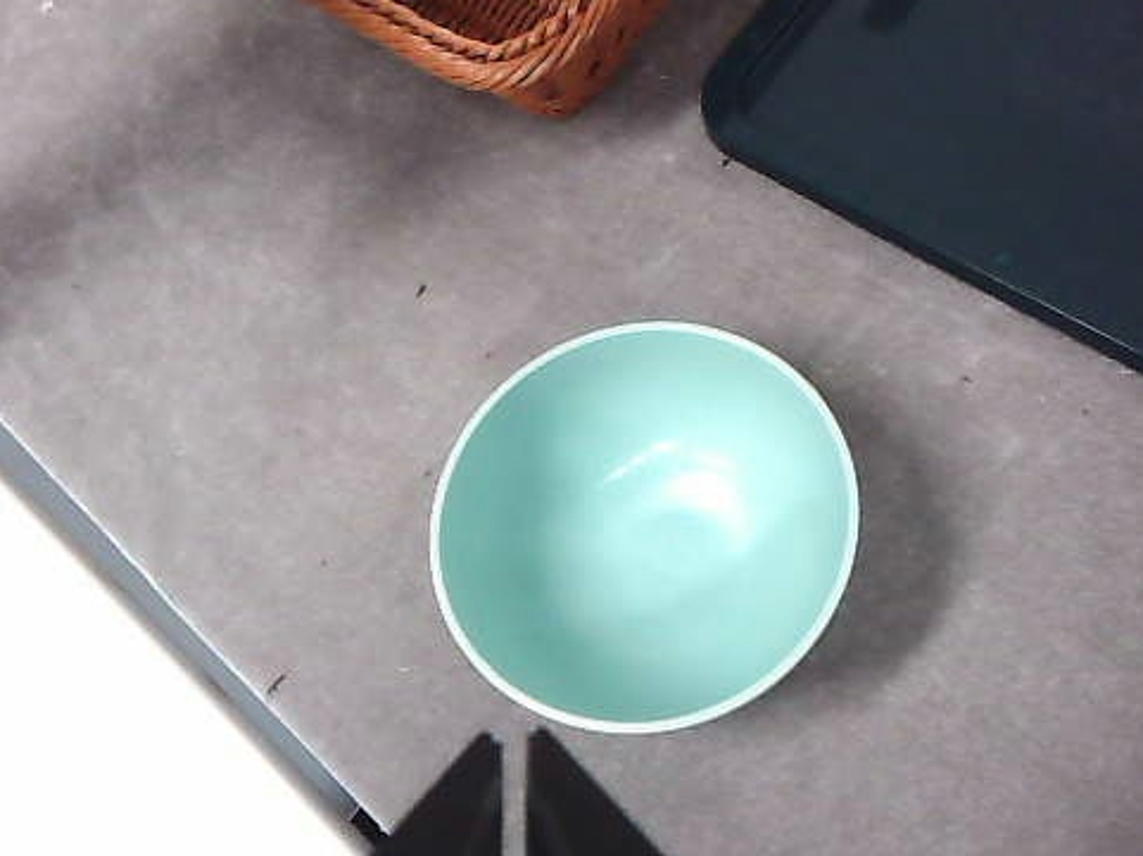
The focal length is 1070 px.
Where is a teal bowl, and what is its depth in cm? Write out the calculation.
Location: (645, 512)
Opposite edges: (431, 527), (856, 527)
Size in pixels = 856 - 431 = 425 px
Real size ~ 12.7 cm
Distance = focal length * real size / size in pixels = 1070 * 12.7 / 425 = 32.0 cm
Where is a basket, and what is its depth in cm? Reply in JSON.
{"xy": [540, 36], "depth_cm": 35.6}
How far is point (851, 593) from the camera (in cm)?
32.6
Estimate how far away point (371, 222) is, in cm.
43.4
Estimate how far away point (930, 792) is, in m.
0.299
